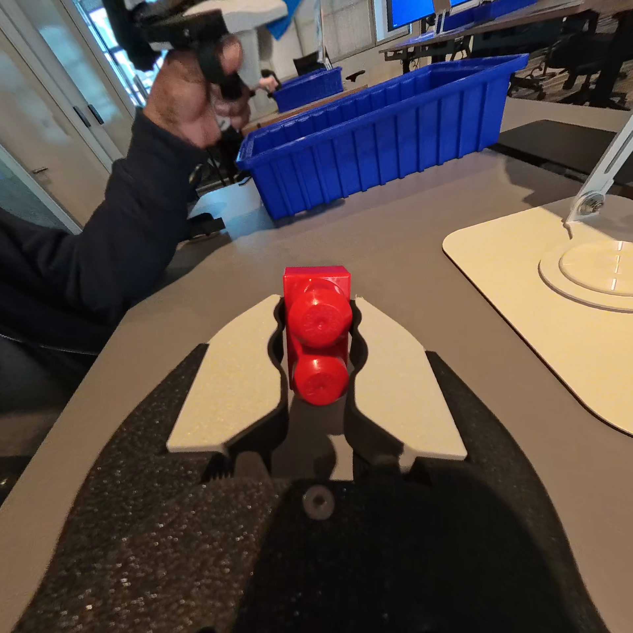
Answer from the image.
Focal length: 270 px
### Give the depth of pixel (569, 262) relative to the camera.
About 206 mm.

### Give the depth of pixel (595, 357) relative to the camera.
About 160 mm.

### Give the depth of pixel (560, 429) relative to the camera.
About 143 mm.

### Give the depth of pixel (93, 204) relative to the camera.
About 2295 mm.

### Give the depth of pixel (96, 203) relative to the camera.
About 2335 mm.

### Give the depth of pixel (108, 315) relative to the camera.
About 377 mm.

